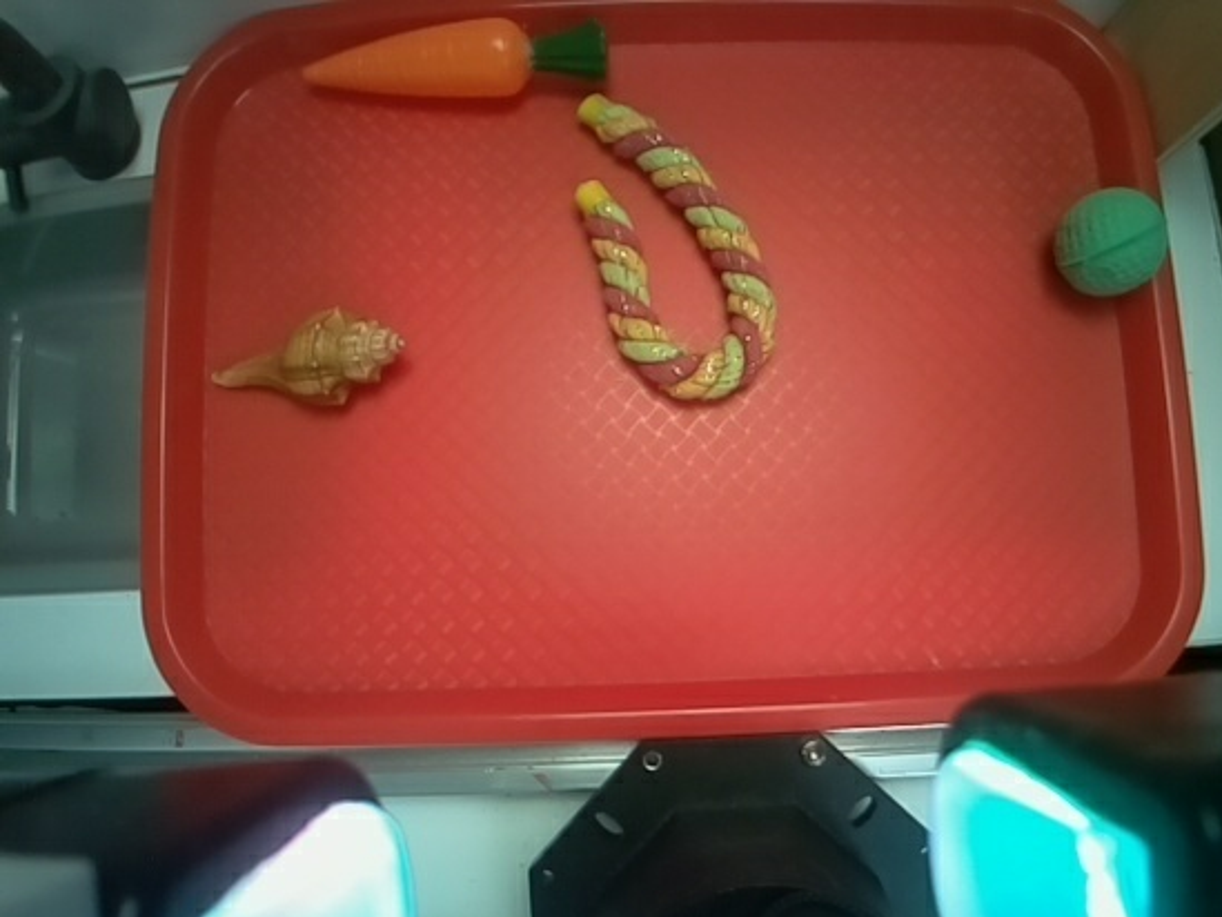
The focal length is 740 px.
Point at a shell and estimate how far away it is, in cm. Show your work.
Pixel: (323, 357)
Opposite edges: (293, 335), (334, 406)
Size in pixels = √((334 − 293)² + (406 − 335)²) = 82 px
Physical size ≈ 2.8 cm
Depth = focal length × physical size / size in pixels = 740 × 2.8 / 82 = 25.3 cm
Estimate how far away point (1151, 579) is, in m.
0.28
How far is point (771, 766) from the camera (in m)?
0.26
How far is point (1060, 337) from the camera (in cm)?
28.5
